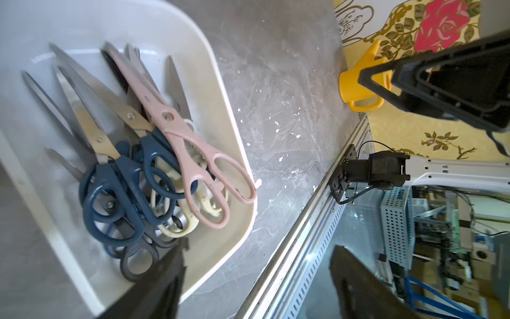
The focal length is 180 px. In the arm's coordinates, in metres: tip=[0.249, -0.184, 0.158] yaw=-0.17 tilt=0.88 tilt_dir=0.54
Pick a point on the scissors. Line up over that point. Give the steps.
Scissors: at (167, 118)
Spot straight below the gripper: (177, 212)
Error right in the picture: about -0.010 m
Error up in the picture: about 0.091 m
Picture right, in the arm's axes = (cos(yaw), sin(yaw)) = (cos(-0.17), sin(-0.17)) = (0.986, -0.169)
Picture up, in the arm's axes = (-sin(yaw), cos(yaw)) = (0.169, 0.986)
Move = error right * picture right + error up * picture up = -0.010 * (0.986, -0.169) + 0.091 * (0.169, 0.986) = (0.006, 0.091) m
Goal = tip + move = (0.249, -0.184) + (0.006, 0.091) = (0.255, -0.093) m
Length of the move = sqrt(0.006^2 + 0.091^2) = 0.091 m
Already lined up (within 0.02 m)? 0.091 >= 0.02, so no
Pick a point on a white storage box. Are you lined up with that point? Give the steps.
White storage box: at (77, 24)
Spot straight below the gripper: (177, 212)
Error right in the picture: about -0.080 m
Error up in the picture: about 0.154 m
Picture right, in the arm's axes = (cos(yaw), sin(yaw)) = (cos(-0.17), sin(-0.17)) = (0.986, -0.169)
Picture up, in the arm's axes = (-sin(yaw), cos(yaw)) = (0.169, 0.986)
Move = error right * picture right + error up * picture up = -0.080 * (0.986, -0.169) + 0.154 * (0.169, 0.986) = (-0.053, 0.165) m
Goal = tip + move = (0.249, -0.184) + (-0.053, 0.165) = (0.196, -0.019) m
Length of the move = sqrt((-0.053)^2 + 0.165^2) = 0.173 m
Lined up (within 0.02 m)? 0.173 >= 0.02, so no
